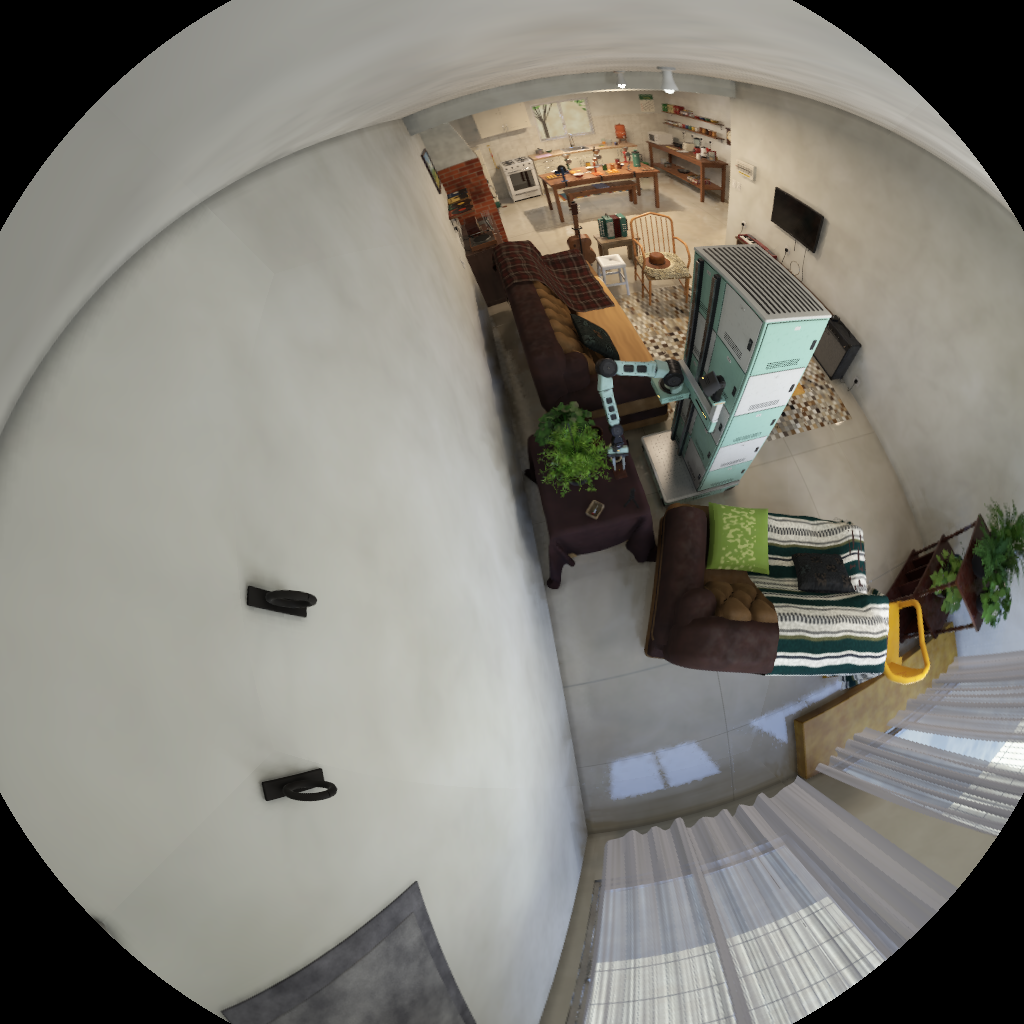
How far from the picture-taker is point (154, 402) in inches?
8.77

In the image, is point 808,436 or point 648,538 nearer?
point 648,538

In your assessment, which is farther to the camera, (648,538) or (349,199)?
(648,538)

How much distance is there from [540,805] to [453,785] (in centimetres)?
77.5

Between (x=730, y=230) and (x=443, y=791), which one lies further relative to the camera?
(x=730, y=230)

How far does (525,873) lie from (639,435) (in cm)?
289.3

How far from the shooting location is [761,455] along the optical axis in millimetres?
2372

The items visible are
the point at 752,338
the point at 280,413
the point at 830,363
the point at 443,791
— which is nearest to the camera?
the point at 280,413

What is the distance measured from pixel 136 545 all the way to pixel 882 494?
402.6cm

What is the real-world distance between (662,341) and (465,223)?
106.02 inches

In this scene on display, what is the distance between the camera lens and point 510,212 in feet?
16.75

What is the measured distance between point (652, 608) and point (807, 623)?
42.29 inches

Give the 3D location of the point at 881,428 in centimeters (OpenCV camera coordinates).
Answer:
(351.8, -79.5, 194.6)

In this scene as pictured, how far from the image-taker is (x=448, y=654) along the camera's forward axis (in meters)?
0.79

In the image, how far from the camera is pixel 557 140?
4.28 meters

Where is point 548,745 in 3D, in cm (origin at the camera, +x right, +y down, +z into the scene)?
(17.6, 112.3, 143.1)

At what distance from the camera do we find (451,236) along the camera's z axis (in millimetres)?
2588

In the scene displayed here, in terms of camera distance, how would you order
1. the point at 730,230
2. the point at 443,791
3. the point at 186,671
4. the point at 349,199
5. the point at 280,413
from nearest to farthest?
the point at 186,671 < the point at 280,413 < the point at 443,791 < the point at 349,199 < the point at 730,230

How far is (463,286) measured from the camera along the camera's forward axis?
2472mm

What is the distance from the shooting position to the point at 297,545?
42.8 centimetres

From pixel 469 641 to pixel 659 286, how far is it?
4307 mm

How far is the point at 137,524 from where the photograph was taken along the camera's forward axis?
0.20 metres

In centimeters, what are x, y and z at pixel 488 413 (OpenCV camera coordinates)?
(-14.5, -60.6, 210.5)
